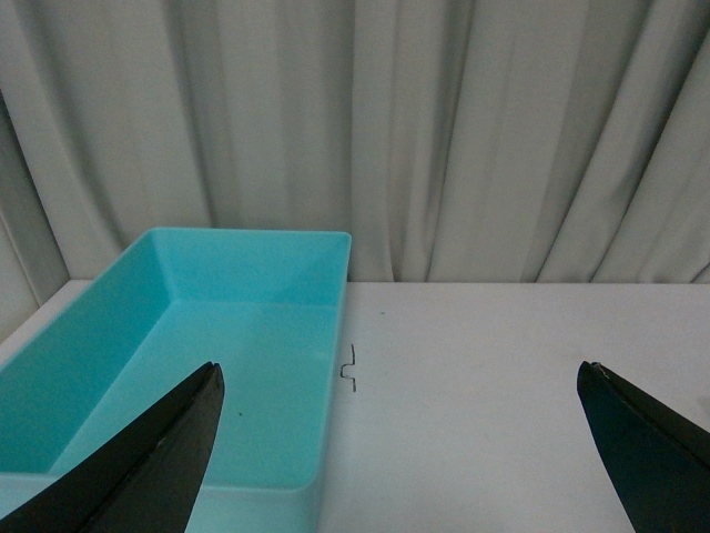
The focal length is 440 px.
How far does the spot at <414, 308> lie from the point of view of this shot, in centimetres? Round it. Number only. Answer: 57
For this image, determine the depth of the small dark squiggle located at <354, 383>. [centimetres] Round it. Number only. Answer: 45
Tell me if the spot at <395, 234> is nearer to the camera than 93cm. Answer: Yes
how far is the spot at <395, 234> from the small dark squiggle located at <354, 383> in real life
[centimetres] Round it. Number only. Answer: 21
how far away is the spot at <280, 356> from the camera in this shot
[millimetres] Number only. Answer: 482
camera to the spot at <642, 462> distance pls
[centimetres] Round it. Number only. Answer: 8
